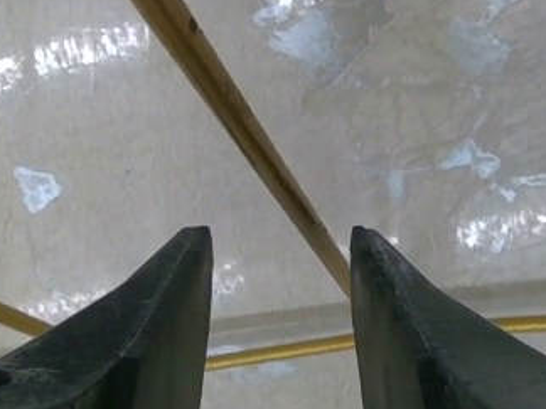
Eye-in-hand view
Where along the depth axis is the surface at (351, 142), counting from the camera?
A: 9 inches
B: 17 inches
A

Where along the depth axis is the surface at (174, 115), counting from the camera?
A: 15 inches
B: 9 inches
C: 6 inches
B

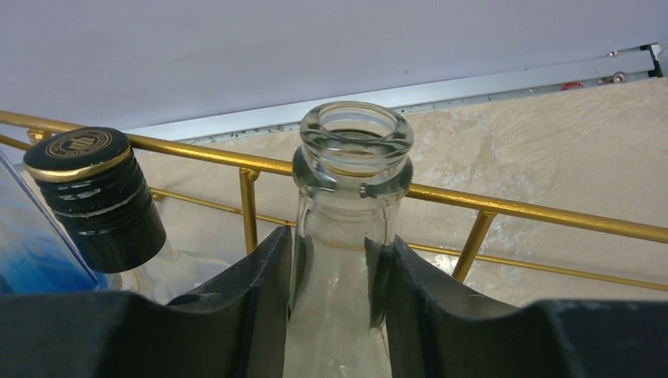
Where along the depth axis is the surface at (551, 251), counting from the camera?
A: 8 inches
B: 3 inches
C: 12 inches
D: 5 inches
C

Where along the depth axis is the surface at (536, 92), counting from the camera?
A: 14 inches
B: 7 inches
A

